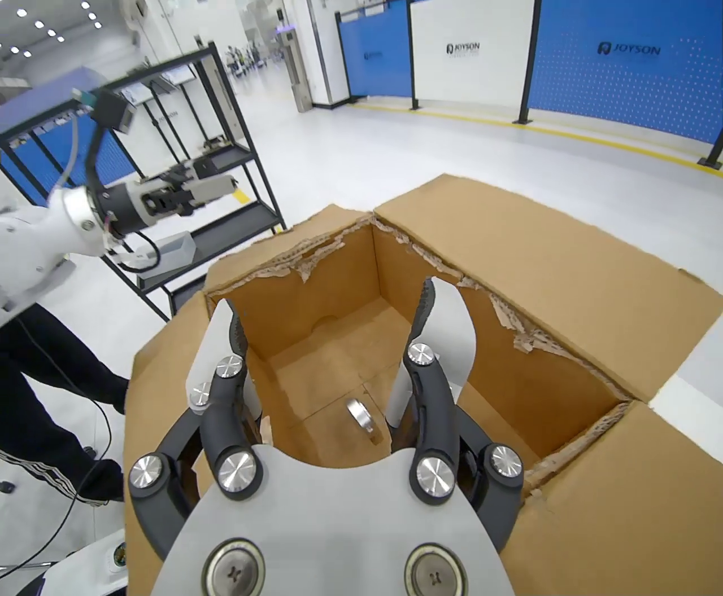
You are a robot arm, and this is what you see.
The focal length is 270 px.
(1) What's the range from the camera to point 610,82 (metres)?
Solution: 1.698 m
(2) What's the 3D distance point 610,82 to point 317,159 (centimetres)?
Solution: 241.9 cm
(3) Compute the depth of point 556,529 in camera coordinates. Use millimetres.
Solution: 122 mm
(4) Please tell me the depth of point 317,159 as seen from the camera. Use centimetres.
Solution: 263.7 cm
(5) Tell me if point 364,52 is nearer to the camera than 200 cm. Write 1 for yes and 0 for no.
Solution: 0
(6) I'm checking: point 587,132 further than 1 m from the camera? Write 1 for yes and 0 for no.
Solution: 1
